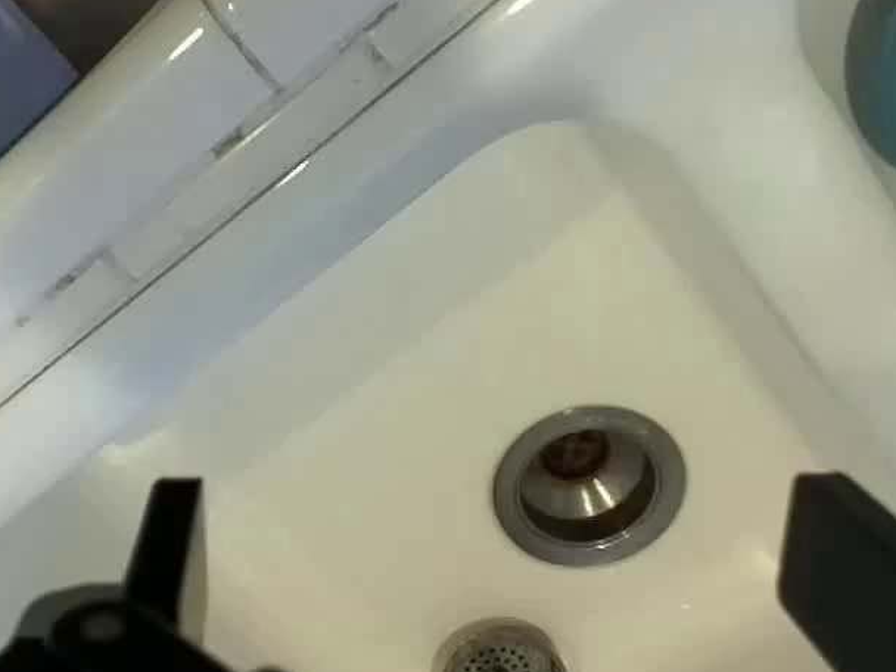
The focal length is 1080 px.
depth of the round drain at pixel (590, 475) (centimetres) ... 65.1
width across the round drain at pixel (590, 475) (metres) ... 0.113
